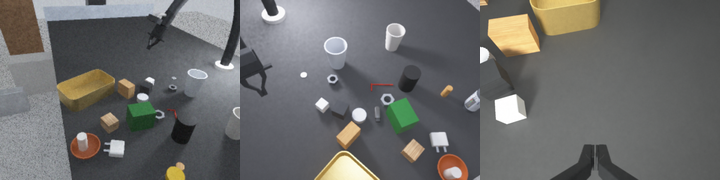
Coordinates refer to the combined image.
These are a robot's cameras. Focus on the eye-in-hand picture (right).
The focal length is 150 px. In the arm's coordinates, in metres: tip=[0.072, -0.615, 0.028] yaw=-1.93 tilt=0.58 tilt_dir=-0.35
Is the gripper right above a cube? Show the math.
Cube: at (494, 80)
Where the gripper would land: (595, 155)
Gap right in the picture ≈ -0.142 m
Gap up in the picture ≈ 0.095 m
Picture right, in the arm's axes = (cos(yaw), sin(yaw)) = (cos(-1.93), sin(-1.93)) = (-0.352, -0.936)
Picture up, in the arm's axes = (-sin(yaw), cos(yaw)) = (0.936, -0.352)
Move = gap right * picture right + gap up * picture up = -0.142 * (-0.352, -0.936) + 0.095 * (0.936, -0.352) = (0.139, 0.099) m
Goal = tip + move = (0.072, -0.615) + (0.139, 0.099) = (0.211, -0.516) m
Length of the move = sqrt(0.139^2 + 0.099^2) = 0.171 m
Lined up (within 0.02 m)? 0.171 >= 0.02, so no
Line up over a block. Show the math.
Block: at (510, 109)
Where the gripper would land: (595, 155)
Gap right in the picture ≈ -0.116 m
Gap up in the picture ≈ 0.057 m
Picture right, in the arm's axes = (cos(yaw), sin(yaw)) = (cos(-1.93), sin(-1.93)) = (-0.352, -0.936)
Picture up, in the arm's axes = (-sin(yaw), cos(yaw)) = (0.936, -0.352)
Move = gap right * picture right + gap up * picture up = -0.116 * (-0.352, -0.936) + 0.057 * (0.936, -0.352) = (0.094, 0.089) m
Goal = tip + move = (0.072, -0.615) + (0.094, 0.089) = (0.166, -0.526) m
Length of the move = sqrt(0.094^2 + 0.089^2) = 0.129 m
Lined up to begin with (within 0.02 m)? 0.129 >= 0.02, so no
